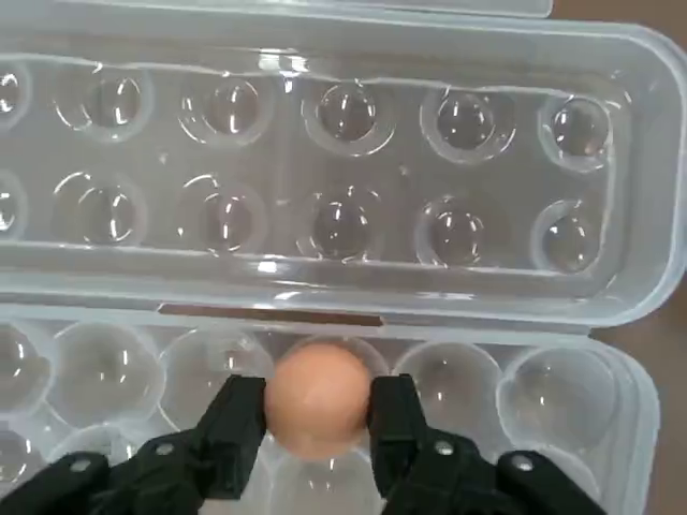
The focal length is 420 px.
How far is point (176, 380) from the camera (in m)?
0.176
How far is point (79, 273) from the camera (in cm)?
16.3
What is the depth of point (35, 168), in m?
0.164
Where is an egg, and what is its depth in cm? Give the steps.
Pixel: (318, 388)
Edges: (307, 459), (324, 343)
Apparent size = sqrt((324 - 307)**2 + (459 - 343)**2) = 117 px
Actual size ~ 3.6 cm
Depth = focal length * actual size / apparent size = 420 * 3.6 / 117 = 12.9 cm
